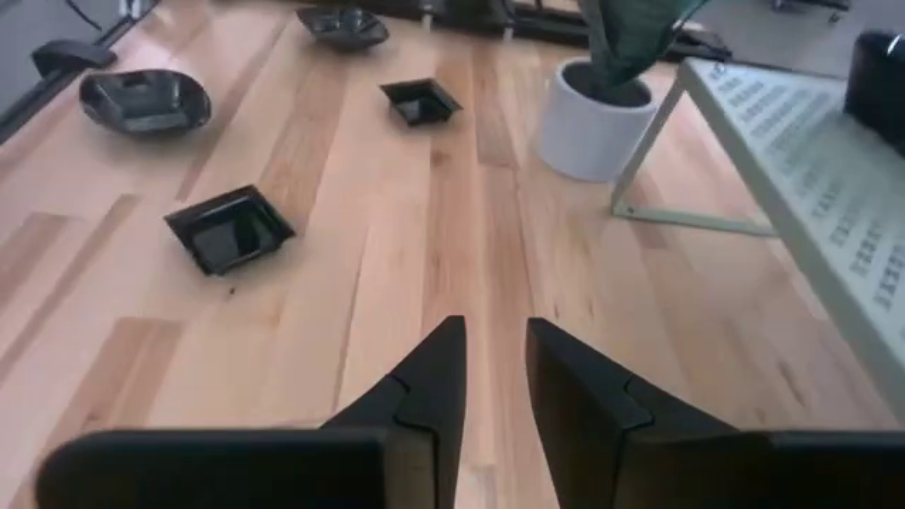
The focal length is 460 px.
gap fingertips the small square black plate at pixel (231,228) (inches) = 10.4
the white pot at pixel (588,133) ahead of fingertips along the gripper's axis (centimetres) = 31.0
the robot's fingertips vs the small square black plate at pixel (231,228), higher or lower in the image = lower
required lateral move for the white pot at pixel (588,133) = right
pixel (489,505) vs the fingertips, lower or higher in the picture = lower
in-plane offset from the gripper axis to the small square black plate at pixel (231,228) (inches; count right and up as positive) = (-6.4, -1.3)
